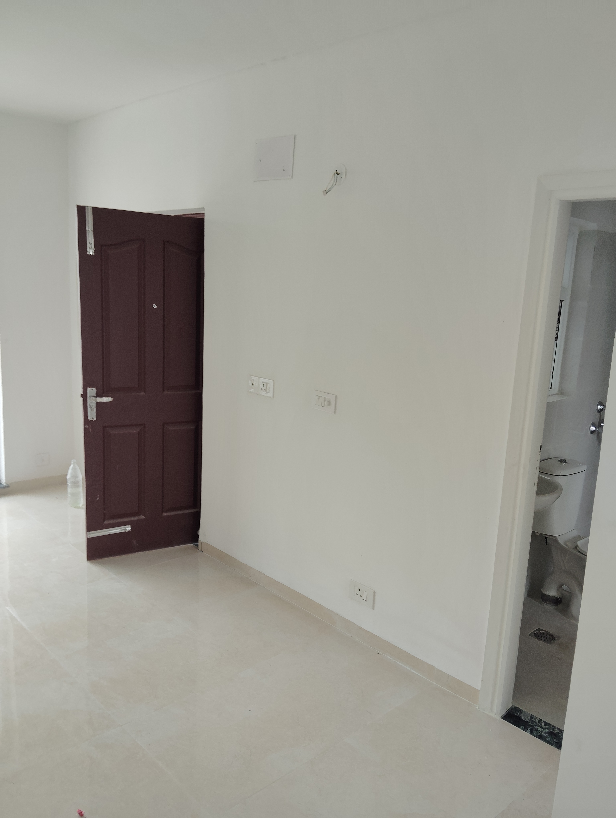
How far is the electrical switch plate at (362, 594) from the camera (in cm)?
321.6
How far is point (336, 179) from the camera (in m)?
2.98
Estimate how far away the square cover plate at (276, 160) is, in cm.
332.7
